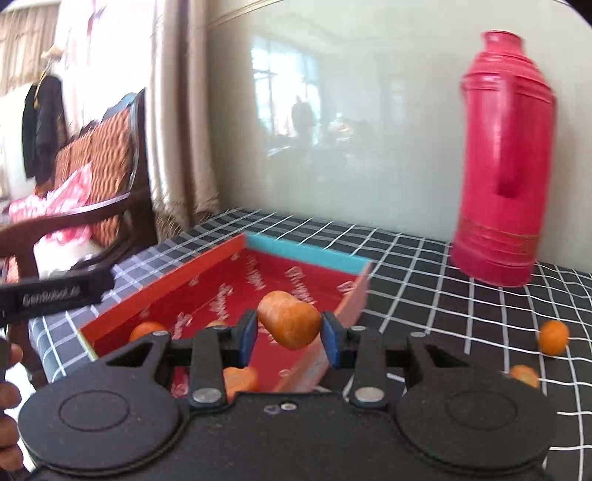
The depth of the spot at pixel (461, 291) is 298 mm.
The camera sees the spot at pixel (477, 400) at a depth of 46 mm.
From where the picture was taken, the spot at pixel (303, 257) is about 311 mm away.
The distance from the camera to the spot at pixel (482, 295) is 285 mm.
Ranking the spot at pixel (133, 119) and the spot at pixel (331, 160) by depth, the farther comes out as the spot at pixel (133, 119).
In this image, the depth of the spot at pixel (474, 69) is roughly 241 mm.
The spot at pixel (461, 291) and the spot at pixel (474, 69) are 298 mm apart.
